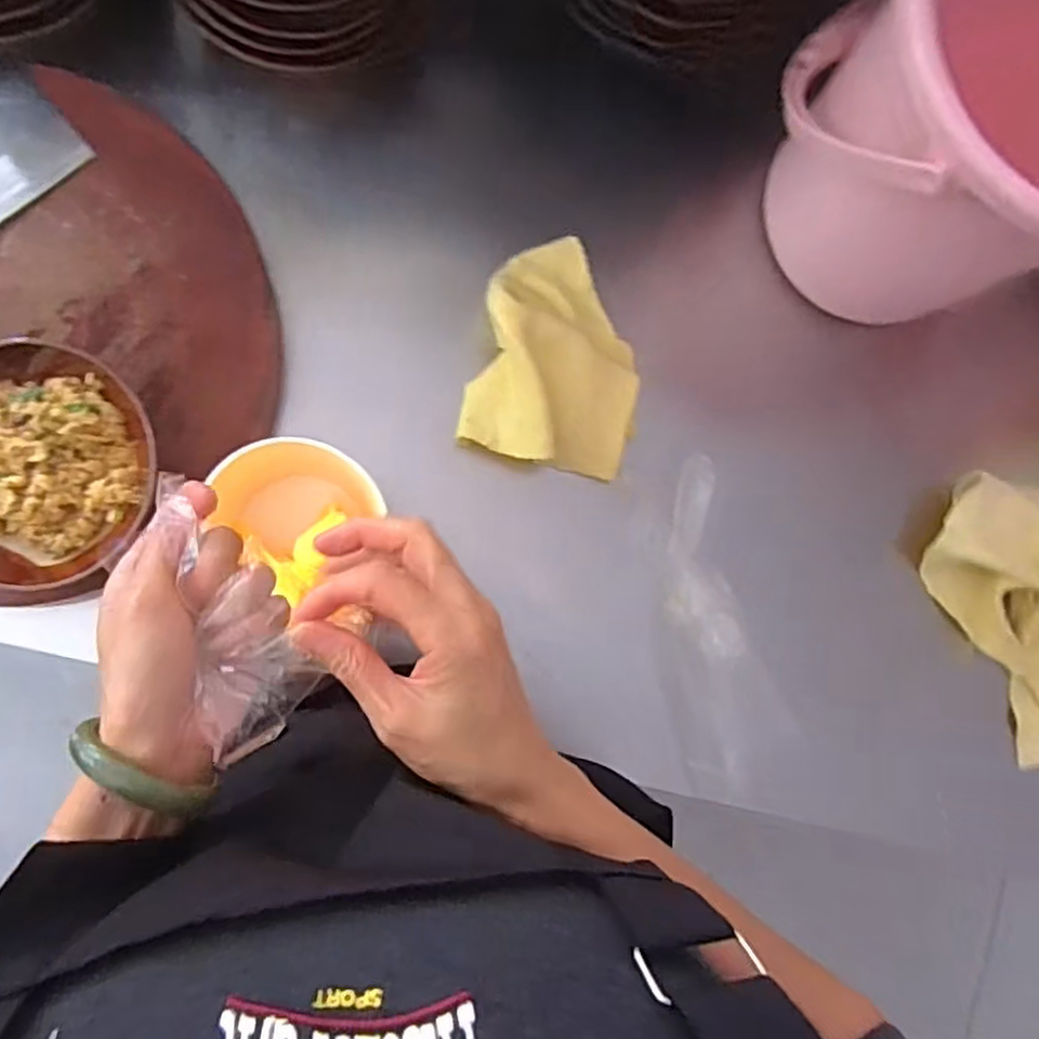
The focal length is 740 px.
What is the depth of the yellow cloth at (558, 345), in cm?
56.9
